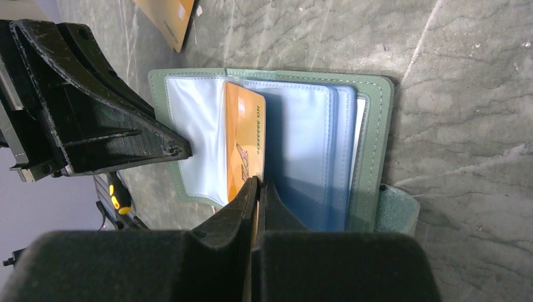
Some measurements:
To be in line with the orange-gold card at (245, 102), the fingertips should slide 0.008 meters to the left.
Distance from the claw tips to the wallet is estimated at 0.059 meters.
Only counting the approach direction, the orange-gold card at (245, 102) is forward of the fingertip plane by 0.028 meters.
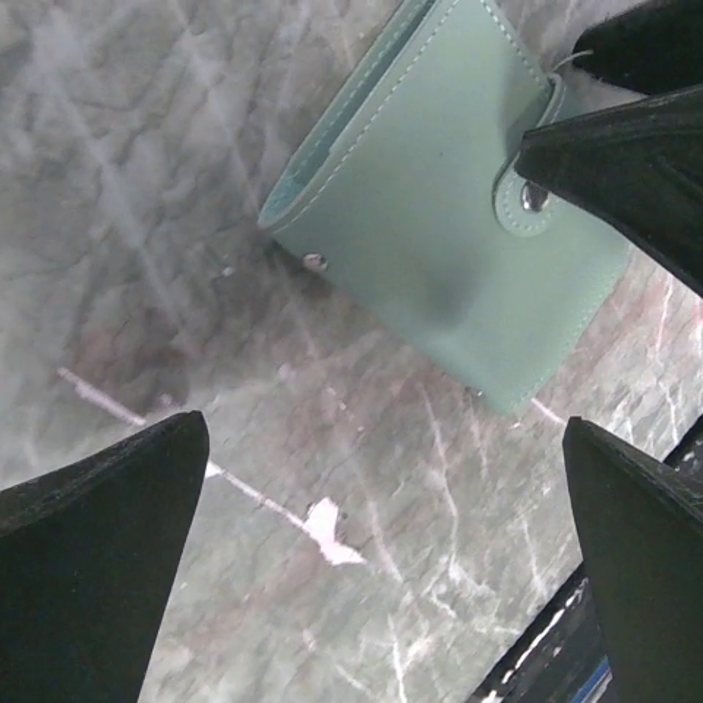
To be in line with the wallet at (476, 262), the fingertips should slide 0.025 meters to the right.
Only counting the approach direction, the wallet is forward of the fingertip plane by 0.051 meters.
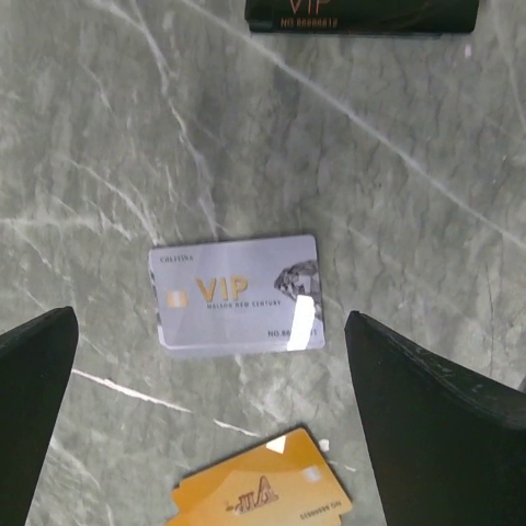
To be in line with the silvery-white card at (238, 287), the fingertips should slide 0.010 meters to the right.
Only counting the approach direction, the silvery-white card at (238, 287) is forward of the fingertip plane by 0.064 meters.
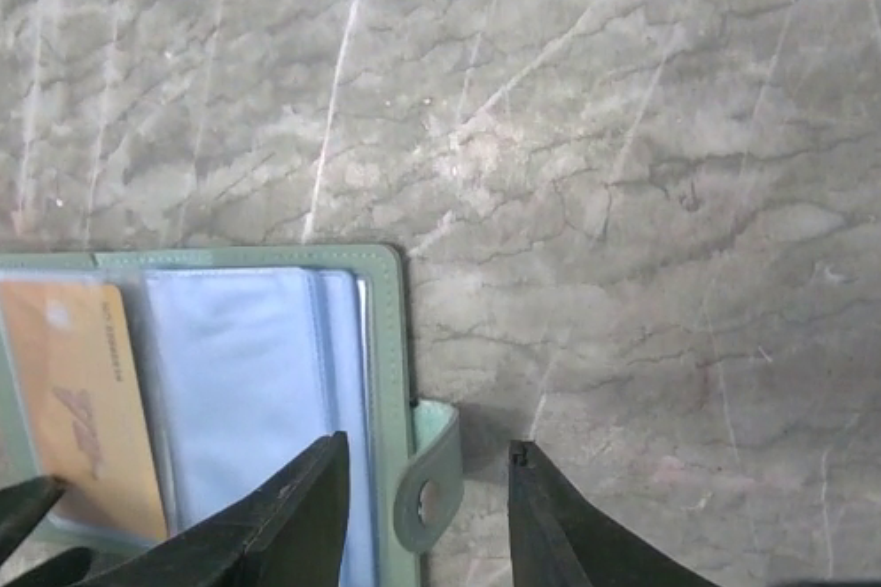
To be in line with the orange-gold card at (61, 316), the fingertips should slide 0.117 meters to the left.
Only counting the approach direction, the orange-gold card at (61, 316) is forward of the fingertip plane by 0.082 meters.
